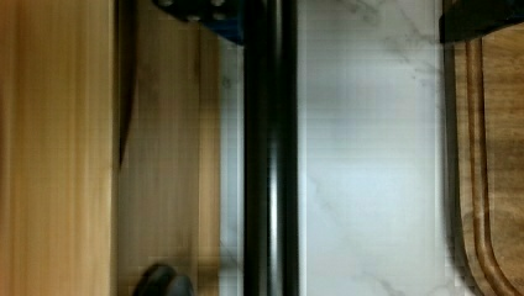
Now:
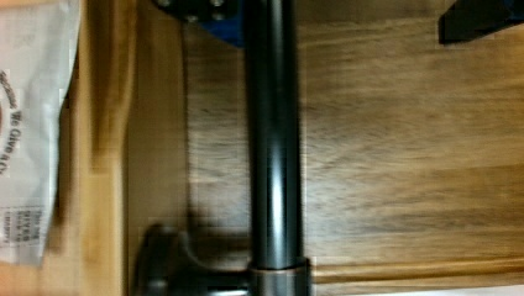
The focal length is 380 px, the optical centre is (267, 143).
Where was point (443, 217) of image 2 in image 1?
out of view
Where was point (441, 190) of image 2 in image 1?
out of view
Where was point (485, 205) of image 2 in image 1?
out of view
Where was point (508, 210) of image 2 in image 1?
out of view
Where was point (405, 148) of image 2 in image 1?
out of view
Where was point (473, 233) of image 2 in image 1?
out of view
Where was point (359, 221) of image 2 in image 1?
out of view
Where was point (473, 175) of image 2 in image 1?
out of view
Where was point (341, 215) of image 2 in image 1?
out of view
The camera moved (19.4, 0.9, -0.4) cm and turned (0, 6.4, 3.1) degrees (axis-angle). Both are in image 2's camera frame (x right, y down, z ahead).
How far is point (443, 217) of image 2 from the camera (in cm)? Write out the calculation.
In image 1: out of view, so can't triangulate
Estimated depth: about 21.1 cm
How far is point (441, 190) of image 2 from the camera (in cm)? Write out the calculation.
In image 1: out of view, so can't triangulate
Estimated depth: about 21.1 cm
